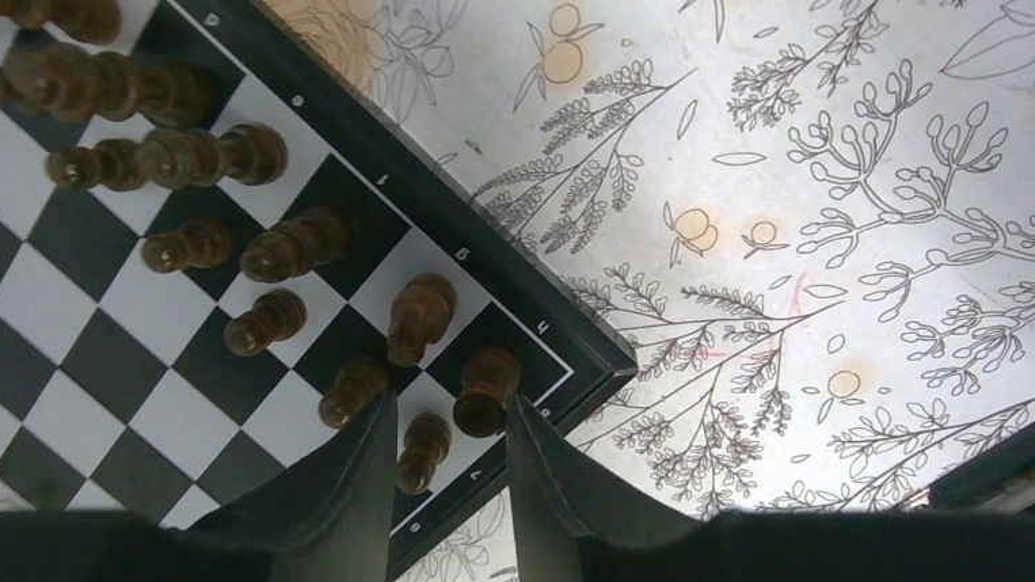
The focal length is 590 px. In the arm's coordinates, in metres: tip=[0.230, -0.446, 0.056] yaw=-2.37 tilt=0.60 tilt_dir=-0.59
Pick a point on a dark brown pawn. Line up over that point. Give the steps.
Dark brown pawn: pixel (490, 376)
Spot straight below the gripper: (455, 401)
Error right in the picture ≈ 0.008 m
Error up in the picture ≈ 0.001 m
Picture right, in the arm's axes = (cos(yaw), sin(yaw)) = (cos(-2.37), sin(-2.37)) = (-0.717, -0.697)
Picture up, in the arm's axes = (-sin(yaw), cos(yaw)) = (0.697, -0.717)
Move = error right · picture right + error up · picture up = 0.008 · (-0.717, -0.697) + 0.001 · (0.697, -0.717) = (-0.005, -0.006) m
Target = tip + move = (0.230, -0.446) + (-0.005, -0.006) = (0.225, -0.452) m
Length of the move = √((-0.005)² + (-0.006)²) = 0.008 m
Already lined up (within 0.02 m)? 0.008 < 0.02, so yes
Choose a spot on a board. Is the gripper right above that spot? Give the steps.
Board: pixel (65, 379)
Spot straight below the gripper: (455, 401)
Error right in the picture ≈ -0.145 m
Error up in the picture ≈ -0.015 m, ignoring height (the point only appears above the landing spot because of the viewpoint)
Picture right, in the arm's axes = (cos(yaw), sin(yaw)) = (cos(-2.37), sin(-2.37)) = (-0.717, -0.697)
Picture up, in the arm's axes = (-sin(yaw), cos(yaw)) = (0.697, -0.717)
Move = error right · picture right + error up · picture up = -0.145 · (-0.717, -0.697) + (-0.015) · (0.697, -0.717) = (0.094, 0.112) m
Target = tip + move = (0.230, -0.446) + (0.094, 0.112) = (0.324, -0.334) m
Length of the move = √(0.094² + 0.112²) = 0.146 m
Lined up (within 0.02 m)? 0.146 ≥ 0.02, so no
